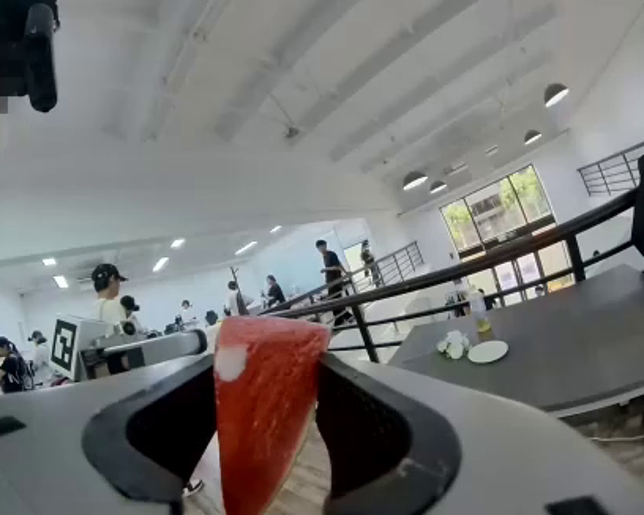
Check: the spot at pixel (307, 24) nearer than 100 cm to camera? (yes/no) no
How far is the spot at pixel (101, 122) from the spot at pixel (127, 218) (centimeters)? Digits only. 119.1
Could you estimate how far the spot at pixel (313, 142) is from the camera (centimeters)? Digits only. 455.7
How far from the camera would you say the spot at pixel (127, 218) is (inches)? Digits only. 73.9
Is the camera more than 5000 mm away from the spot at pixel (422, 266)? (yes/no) yes
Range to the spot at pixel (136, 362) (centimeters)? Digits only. 17.1
